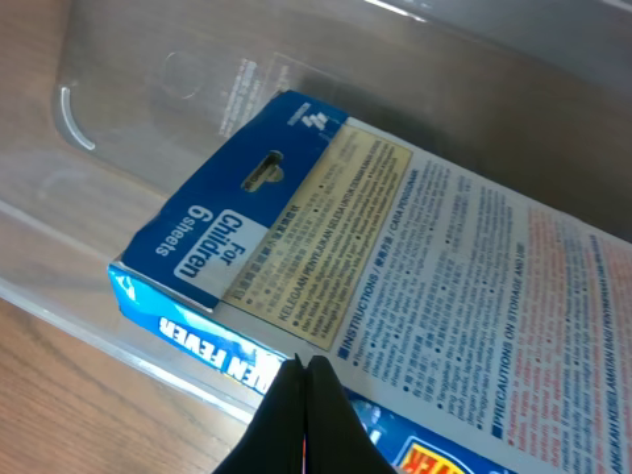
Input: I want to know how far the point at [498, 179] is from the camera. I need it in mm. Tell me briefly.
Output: From the viewpoint of this photo, the point at [498, 179] is 175 millimeters away.
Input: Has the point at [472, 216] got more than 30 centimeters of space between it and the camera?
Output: no
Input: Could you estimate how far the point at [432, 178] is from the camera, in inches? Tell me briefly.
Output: The depth of the point at [432, 178] is 5.9 inches.
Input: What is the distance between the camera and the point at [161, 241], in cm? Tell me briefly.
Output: The point at [161, 241] lies at roughly 10.9 centimeters from the camera.
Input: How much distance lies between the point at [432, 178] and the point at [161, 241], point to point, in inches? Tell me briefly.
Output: As the crow flies, the point at [432, 178] to the point at [161, 241] is 3.7 inches.
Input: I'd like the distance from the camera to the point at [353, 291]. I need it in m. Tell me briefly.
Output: The z-distance from the camera to the point at [353, 291] is 0.113 meters.
